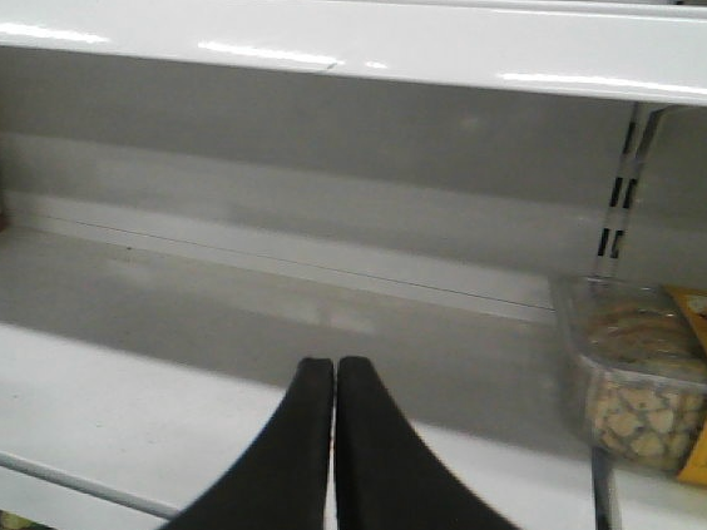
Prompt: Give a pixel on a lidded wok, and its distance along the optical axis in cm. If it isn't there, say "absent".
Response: absent

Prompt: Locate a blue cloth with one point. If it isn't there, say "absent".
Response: absent

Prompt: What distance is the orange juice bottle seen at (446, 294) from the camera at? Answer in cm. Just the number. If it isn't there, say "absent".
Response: absent

